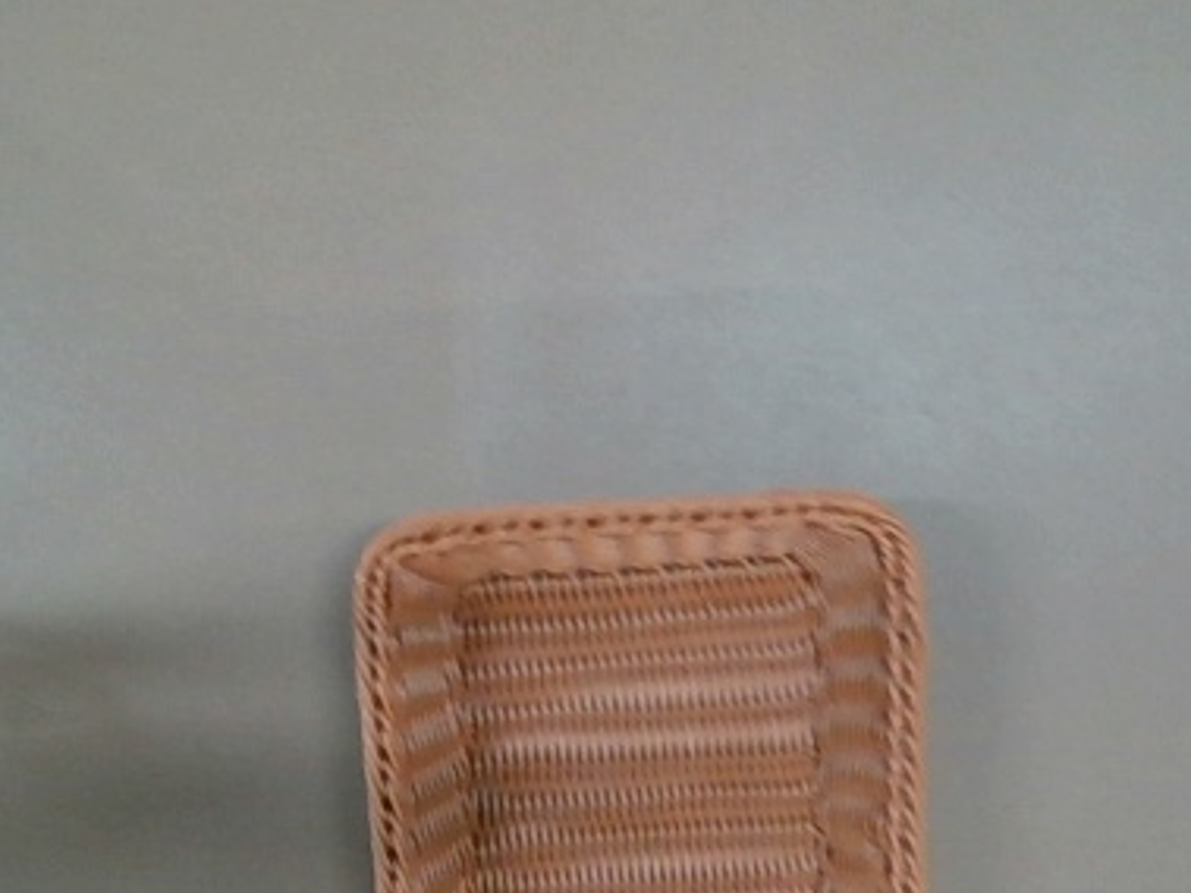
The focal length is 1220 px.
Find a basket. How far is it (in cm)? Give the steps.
Location: (642, 715)
Endpoints: (381, 881), (918, 854)
Span in pixels = √((918 - 381)² + (881 - 854)²) = 538 px
Actual span ≈ 23.8 cm
Distance = focal length × actual span / span in pixels = 1220 × 23.8 / 538 = 54.0 cm
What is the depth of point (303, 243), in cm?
55.6
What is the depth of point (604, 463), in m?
0.572
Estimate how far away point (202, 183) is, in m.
0.552
